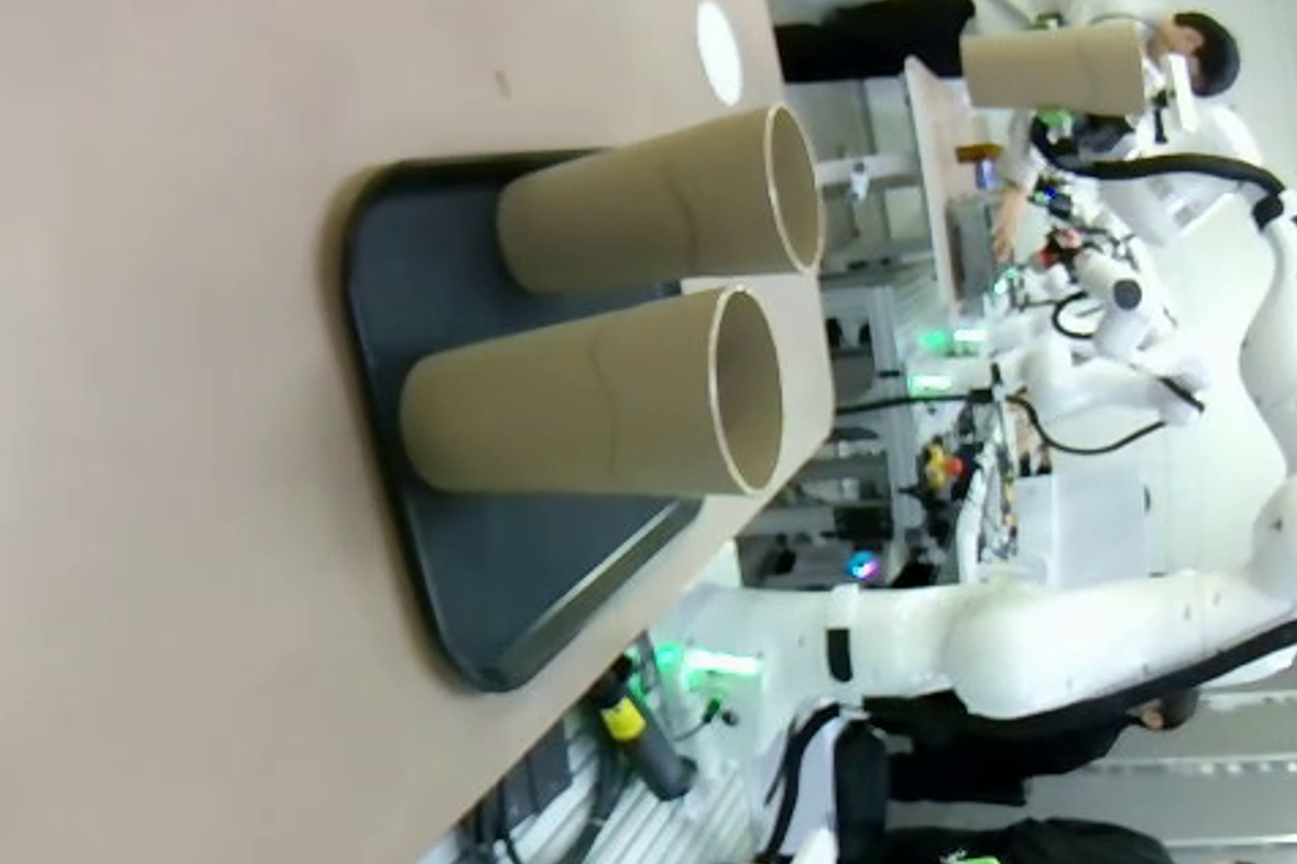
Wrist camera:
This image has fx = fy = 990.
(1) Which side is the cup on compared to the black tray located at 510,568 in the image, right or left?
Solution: right
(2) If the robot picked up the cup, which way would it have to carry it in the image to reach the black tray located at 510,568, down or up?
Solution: down
